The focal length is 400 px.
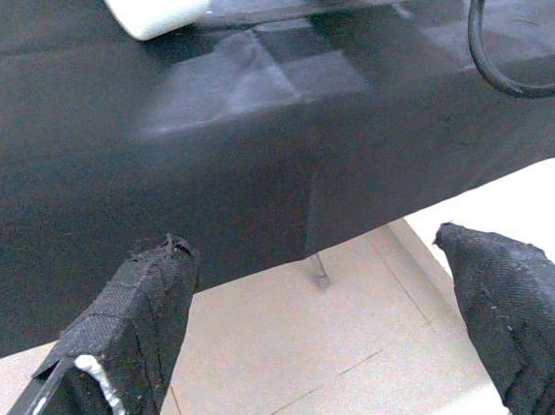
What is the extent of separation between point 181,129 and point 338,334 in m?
0.77

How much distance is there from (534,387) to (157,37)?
19.9cm

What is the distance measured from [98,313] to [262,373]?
2.582ft

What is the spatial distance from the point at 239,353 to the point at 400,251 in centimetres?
46.4

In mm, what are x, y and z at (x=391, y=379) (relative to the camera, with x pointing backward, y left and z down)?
(-813, -240, 362)

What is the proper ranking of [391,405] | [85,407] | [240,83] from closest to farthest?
[85,407] → [240,83] → [391,405]

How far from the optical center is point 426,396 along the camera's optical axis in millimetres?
804

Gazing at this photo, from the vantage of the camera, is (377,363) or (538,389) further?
(377,363)

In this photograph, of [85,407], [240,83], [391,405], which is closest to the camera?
[85,407]

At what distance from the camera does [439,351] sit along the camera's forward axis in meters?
0.86

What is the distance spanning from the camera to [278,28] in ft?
0.71

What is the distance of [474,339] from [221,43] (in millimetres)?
176

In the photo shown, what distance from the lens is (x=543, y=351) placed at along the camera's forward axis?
0.210 feet

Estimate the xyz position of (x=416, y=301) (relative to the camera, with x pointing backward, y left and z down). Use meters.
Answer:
(-0.913, -0.329, 0.221)

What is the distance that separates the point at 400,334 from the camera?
866 millimetres

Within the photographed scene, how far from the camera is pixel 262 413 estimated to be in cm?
75.2

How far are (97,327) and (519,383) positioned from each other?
75mm

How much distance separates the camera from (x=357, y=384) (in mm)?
800

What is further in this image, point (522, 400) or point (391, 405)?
point (391, 405)

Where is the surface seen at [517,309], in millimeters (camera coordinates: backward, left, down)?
(-70, -44, 19)

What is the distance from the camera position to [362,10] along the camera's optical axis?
0.24 m

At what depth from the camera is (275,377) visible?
0.79m

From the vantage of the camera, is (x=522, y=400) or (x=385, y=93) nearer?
(x=522, y=400)
